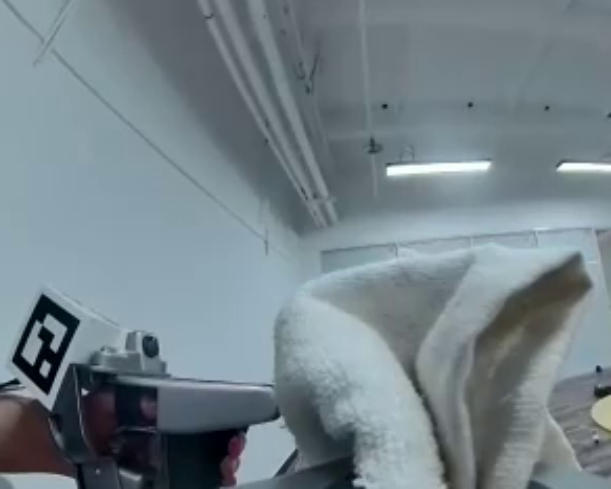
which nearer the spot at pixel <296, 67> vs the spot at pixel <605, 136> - the spot at pixel <296, 67>
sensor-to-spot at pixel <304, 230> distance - 4.64 metres
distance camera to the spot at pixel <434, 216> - 4.27 metres
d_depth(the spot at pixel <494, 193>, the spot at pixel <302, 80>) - 1.37 metres
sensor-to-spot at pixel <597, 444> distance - 1.27 metres
